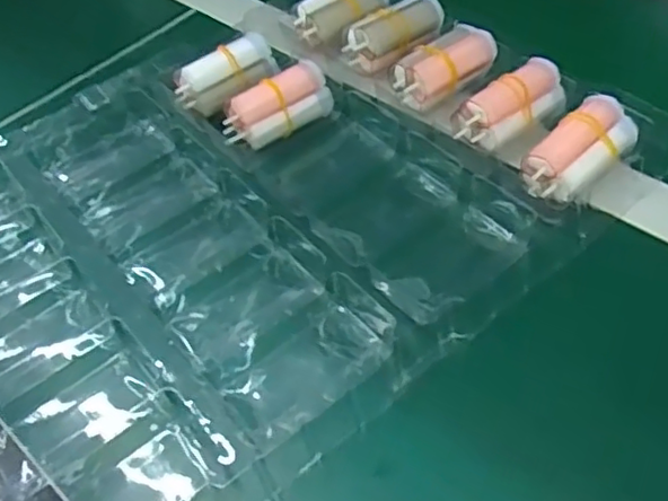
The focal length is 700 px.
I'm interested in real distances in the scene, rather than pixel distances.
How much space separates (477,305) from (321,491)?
117mm

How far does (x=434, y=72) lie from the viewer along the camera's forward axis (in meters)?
0.421

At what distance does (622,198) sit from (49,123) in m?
0.339

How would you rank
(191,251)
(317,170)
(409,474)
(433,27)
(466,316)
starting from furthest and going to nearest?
(433,27), (317,170), (191,251), (466,316), (409,474)

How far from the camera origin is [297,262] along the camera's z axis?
14.66 inches

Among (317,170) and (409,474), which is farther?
(317,170)

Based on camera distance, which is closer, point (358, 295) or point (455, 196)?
point (358, 295)

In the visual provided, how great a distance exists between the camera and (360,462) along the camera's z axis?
0.307 meters

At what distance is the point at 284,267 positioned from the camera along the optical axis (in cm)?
37.1

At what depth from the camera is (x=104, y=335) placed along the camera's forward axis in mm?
347

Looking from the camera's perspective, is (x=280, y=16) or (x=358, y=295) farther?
(x=280, y=16)

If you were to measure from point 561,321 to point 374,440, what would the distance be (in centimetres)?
11.2

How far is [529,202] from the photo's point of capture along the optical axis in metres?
0.384

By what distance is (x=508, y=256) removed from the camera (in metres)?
0.364

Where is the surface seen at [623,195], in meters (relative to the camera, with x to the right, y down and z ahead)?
(0.158, -0.030, 0.381)

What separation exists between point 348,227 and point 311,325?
0.066m

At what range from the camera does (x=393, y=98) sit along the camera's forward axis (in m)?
0.440

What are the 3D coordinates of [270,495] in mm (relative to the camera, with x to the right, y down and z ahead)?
(-27, 104, 297)

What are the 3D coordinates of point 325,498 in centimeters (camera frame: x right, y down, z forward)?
(-0.4, 10.6, 29.9)

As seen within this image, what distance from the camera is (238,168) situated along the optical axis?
1.329 feet

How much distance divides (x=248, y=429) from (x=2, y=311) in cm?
14.8

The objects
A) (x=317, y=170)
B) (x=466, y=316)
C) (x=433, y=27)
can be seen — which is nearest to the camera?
(x=466, y=316)

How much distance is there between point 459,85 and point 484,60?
24 millimetres
